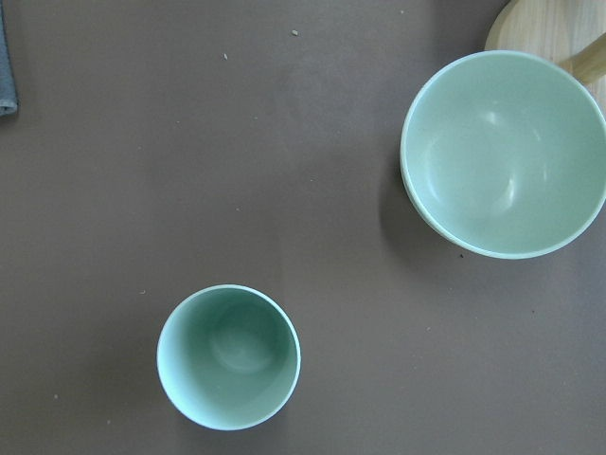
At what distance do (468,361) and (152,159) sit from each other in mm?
276

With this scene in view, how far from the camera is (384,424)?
1.025ft

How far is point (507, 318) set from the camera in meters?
0.32

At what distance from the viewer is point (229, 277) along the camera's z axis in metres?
0.32

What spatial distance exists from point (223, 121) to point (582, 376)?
325mm

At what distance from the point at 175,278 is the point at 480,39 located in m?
0.30

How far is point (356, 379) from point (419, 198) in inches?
5.39

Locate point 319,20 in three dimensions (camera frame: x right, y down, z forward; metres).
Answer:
(0.012, -0.161, 0.342)

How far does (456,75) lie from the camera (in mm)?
287

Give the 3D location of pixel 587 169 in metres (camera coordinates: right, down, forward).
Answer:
(0.185, -0.037, 0.285)

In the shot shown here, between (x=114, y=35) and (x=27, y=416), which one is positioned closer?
(x=27, y=416)

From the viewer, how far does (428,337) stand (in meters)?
0.32

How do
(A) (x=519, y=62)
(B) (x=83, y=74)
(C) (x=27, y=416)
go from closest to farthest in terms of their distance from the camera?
(A) (x=519, y=62), (C) (x=27, y=416), (B) (x=83, y=74)

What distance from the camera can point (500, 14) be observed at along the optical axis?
1.112 ft

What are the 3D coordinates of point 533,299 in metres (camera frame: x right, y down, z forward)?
(0.169, 0.054, 0.323)

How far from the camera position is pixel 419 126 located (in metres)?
0.30

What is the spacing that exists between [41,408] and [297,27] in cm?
34.0

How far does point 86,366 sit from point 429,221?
0.26m

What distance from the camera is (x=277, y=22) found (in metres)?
0.34

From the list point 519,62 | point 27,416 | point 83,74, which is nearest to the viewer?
point 519,62

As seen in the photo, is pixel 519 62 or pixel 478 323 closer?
pixel 519 62

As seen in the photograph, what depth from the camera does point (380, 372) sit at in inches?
12.44

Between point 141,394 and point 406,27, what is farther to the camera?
point 406,27
